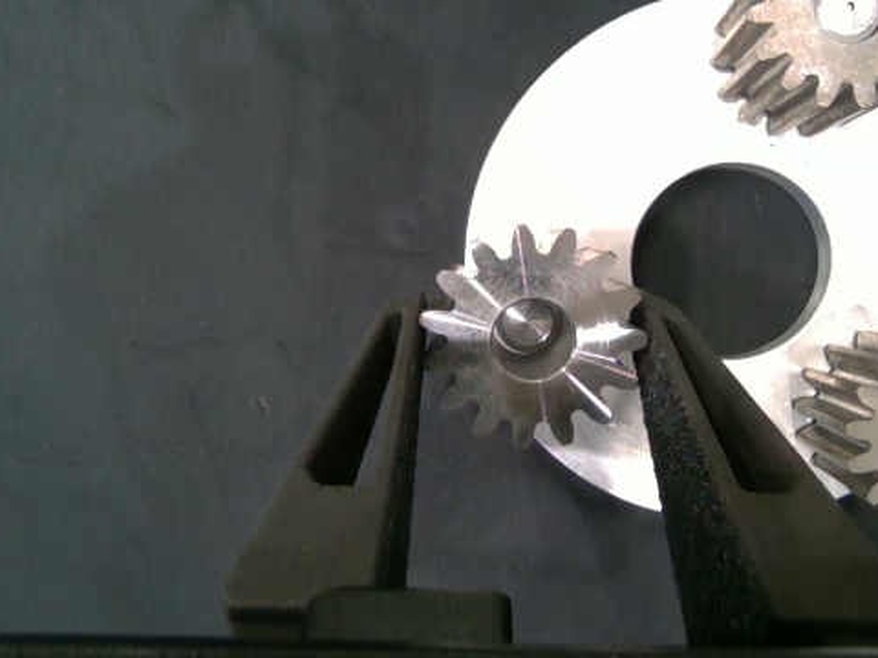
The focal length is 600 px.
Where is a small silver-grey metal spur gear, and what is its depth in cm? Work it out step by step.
Pixel: (536, 331)
Opposite edges: (520, 225), (544, 421)
Apparent size = sqrt((544 - 520)**2 + (421 - 225)**2) = 197 px
Physical size ~ 3.7 cm
Depth = focal length * physical size / apparent size = 600 * 3.7 / 197 = 11.3 cm
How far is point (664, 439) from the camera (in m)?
0.102
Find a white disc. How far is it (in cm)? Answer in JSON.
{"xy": [621, 121], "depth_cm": 15.1}
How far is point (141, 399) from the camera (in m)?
0.177
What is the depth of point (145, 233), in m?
0.172
